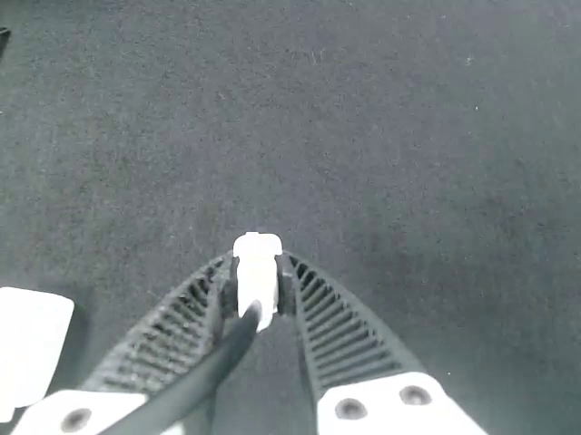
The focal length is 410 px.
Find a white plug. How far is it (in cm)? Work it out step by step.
Location: (257, 249)
Opposite edges: (238, 281), (277, 281)
Size in the image = 277 - 238 = 39 px
True size ≈ 1.2 cm
Distance = focal length × true size / size in the image = 410 × 1.2 / 39 = 12.6 cm
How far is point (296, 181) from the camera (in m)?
0.229
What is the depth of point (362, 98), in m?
0.248
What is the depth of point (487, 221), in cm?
22.3
